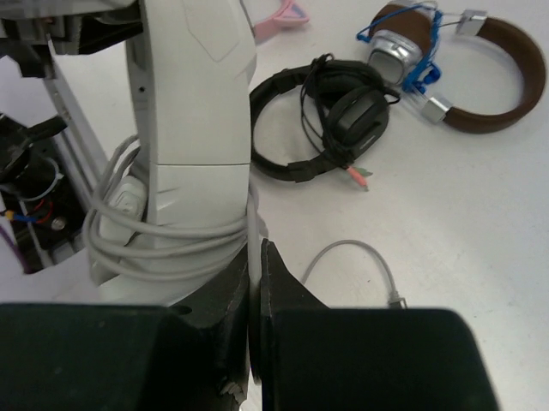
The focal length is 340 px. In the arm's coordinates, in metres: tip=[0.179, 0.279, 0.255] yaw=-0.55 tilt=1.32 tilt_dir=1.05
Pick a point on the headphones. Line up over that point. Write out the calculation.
Headphones: at (403, 38)
Where the gripper would land: (297, 316)
Offset right in the image ~ 0.137 m
Offset up in the image ~ 0.300 m
Image right, in the arm's axes = (cos(yaw), sin(yaw)) = (cos(-0.55), sin(-0.55)) = (0.853, -0.523)
Image up, in the arm's axes = (-sin(yaw), cos(yaw)) = (0.523, 0.853)
Move = offset right * image right + offset up * image up = 0.137 * (0.853, -0.523) + 0.300 * (0.523, 0.853) = (0.274, 0.184) m
Goal = tip + move = (0.179, 0.279) + (0.274, 0.184) = (0.453, 0.463) m
Length of the move = sqrt(0.274**2 + 0.184**2) = 0.330 m
Lined up before the move (within 0.02 m)? 0.330 >= 0.02, so no
